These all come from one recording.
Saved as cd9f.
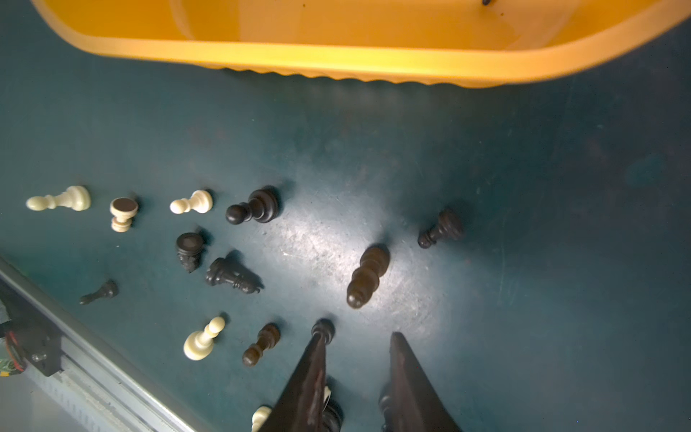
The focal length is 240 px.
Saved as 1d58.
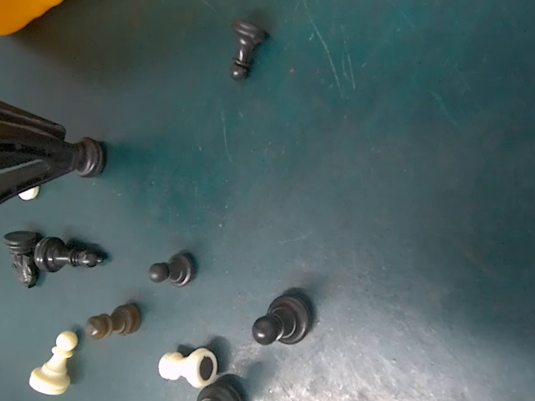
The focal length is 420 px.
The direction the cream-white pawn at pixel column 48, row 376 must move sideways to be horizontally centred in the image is right.
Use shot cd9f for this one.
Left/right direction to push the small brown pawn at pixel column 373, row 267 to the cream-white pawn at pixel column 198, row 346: left.
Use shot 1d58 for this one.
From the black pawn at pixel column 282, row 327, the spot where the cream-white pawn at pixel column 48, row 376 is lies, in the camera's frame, 13.9 centimetres left, 3.9 centimetres down and 7.0 centimetres forward.
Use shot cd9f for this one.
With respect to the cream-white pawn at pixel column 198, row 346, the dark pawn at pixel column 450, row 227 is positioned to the right in the frame.
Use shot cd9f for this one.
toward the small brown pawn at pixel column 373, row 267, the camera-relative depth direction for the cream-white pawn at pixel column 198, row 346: closer
